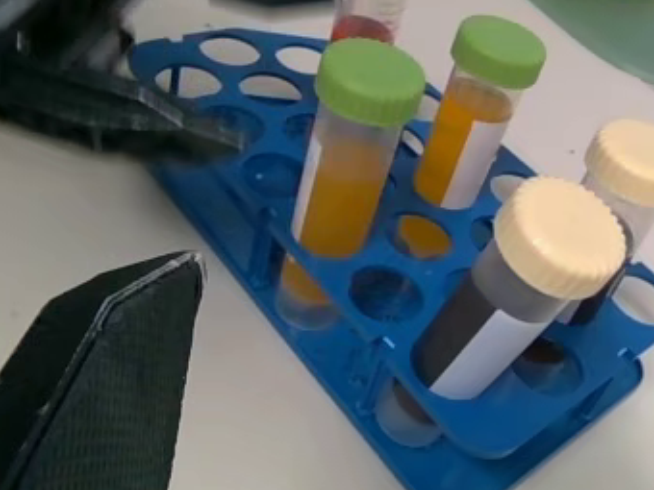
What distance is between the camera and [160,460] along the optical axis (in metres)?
0.087

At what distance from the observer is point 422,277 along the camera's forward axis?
28.1cm

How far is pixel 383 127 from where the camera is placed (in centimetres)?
23.8

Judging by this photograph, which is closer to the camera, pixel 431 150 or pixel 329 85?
pixel 329 85

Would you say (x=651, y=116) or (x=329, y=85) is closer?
(x=329, y=85)

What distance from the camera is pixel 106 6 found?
28.8cm

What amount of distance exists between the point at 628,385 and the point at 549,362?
7.2 centimetres

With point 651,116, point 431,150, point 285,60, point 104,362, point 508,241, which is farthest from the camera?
point 651,116

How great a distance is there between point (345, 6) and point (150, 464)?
261 millimetres

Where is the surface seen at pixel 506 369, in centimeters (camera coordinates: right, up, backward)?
(6.2, -4.3, -25.7)

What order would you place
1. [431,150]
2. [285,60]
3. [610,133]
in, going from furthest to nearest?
[285,60] → [431,150] → [610,133]

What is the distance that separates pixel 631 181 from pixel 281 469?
0.151m

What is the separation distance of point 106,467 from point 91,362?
0.034ft

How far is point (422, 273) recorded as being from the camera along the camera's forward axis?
283 millimetres

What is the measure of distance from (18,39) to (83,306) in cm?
19.0

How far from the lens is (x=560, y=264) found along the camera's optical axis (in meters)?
0.189

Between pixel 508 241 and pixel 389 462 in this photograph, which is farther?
pixel 389 462

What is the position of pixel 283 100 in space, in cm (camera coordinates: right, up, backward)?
(-1.8, 6.5, -34.5)

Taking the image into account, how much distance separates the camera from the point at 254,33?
0.376 m

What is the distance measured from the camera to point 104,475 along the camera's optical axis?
0.073m

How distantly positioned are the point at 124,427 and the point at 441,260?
22.3 cm

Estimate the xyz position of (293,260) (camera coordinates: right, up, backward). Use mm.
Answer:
(-11, -5, -281)

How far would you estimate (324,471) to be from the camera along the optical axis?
26.6 centimetres
